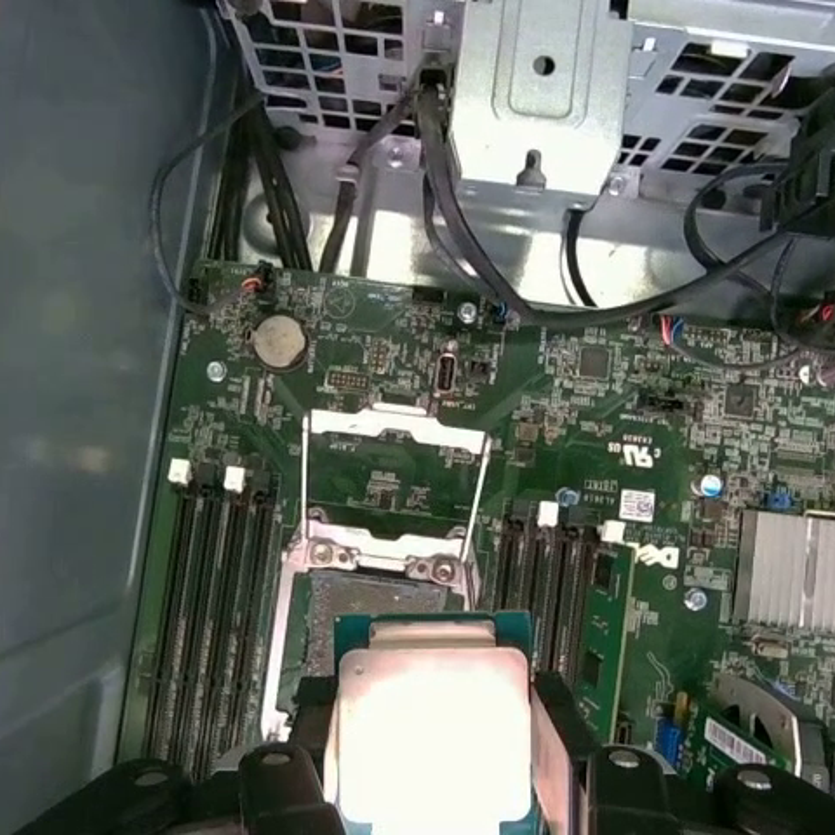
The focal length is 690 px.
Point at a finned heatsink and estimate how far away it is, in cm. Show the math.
Position in the image: (806, 571)
Opposite edges: (797, 629), (810, 514)
Span in the image = √((810 − 797)² + (629 − 514)²) = 116 px
True span ≈ 4.2 cm
Depth = focal length × true span / span in the image = 690 × 4.2 / 116 = 25.0 cm
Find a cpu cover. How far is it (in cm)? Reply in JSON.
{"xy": [394, 458], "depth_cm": 26.8}
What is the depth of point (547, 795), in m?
0.132
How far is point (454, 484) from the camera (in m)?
0.267
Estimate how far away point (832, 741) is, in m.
0.258
